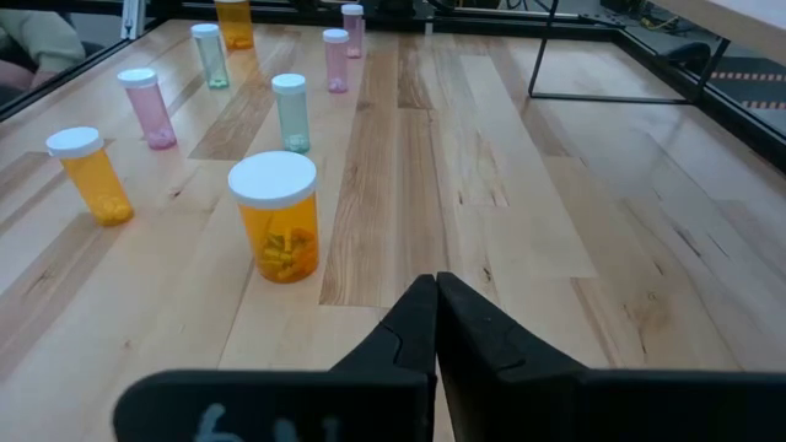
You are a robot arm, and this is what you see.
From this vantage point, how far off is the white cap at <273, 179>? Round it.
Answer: 20 centimetres.
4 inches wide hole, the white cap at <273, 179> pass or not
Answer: Yep.
